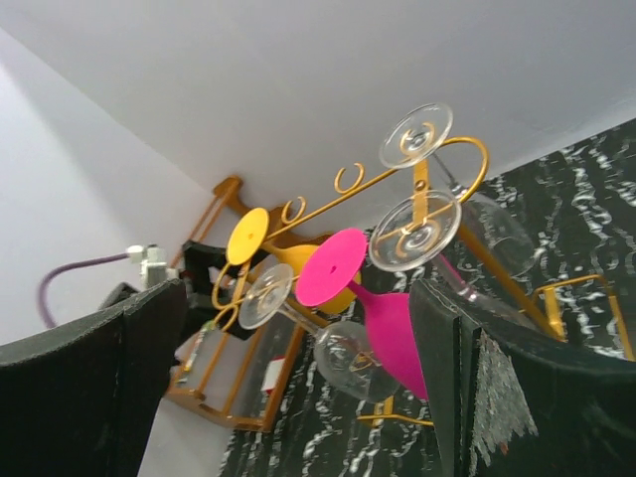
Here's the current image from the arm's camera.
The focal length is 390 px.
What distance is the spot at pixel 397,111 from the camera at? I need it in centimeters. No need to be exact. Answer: 73 cm
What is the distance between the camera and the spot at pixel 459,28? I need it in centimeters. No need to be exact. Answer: 60 cm
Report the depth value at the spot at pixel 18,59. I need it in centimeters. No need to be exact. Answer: 78 cm
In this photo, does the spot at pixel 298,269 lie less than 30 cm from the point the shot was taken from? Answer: No
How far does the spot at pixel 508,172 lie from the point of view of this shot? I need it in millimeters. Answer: 726 mm
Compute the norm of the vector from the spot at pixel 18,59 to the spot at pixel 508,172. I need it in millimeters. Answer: 988 mm
